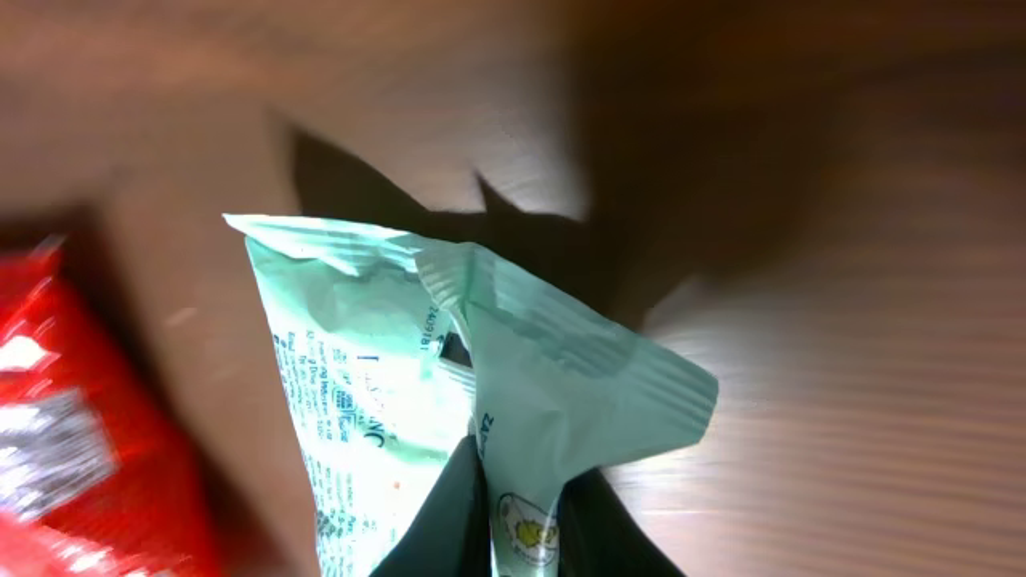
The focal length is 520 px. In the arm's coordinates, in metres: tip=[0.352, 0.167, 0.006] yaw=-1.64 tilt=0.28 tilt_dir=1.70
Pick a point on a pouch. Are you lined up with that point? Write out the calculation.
Pouch: pixel (375, 399)
Going straight down, the gripper lands at: (531, 412)
Gap right in the picture ≈ -0.024 m
Gap up in the picture ≈ 0.013 m
Picture right, in the arm's axes = (cos(yaw), sin(yaw)) = (cos(-1.64), sin(-1.64)) = (-0.069, -0.998)
Picture up, in the arm's axes = (-sin(yaw), cos(yaw)) = (0.998, -0.069)
Move = gap right × picture right + gap up × picture up = -0.024 × (-0.069, -0.998) + 0.013 × (0.998, -0.069) = (0.015, 0.023) m
New position = tip + move = (0.352, 0.167) + (0.015, 0.023) = (0.367, 0.190) m
Distance to move = √(0.015² + 0.023²) = 0.027 m
Lined up (within 0.02 m)? 0.027 ≥ 0.02, so no
